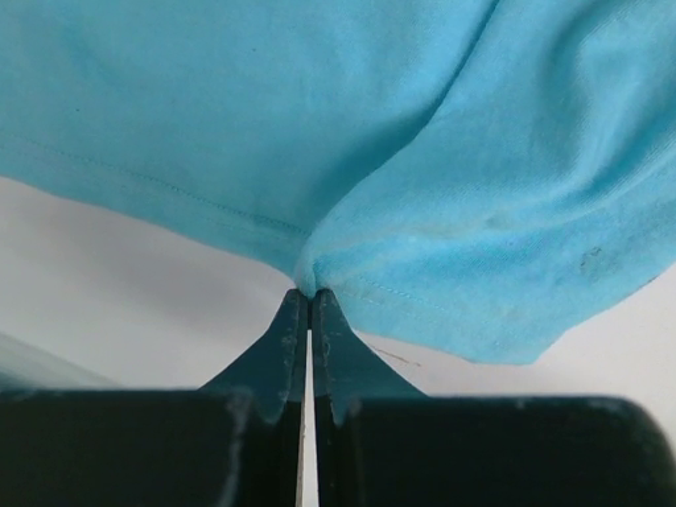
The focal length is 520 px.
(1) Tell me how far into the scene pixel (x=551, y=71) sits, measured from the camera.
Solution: About 14.3 cm.
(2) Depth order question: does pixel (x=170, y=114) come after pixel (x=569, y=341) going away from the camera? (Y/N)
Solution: N.
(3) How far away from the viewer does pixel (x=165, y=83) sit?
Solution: The camera is 15.8 cm from pixel (x=165, y=83).
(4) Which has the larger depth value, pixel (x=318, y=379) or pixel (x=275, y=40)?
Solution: That would be pixel (x=275, y=40).
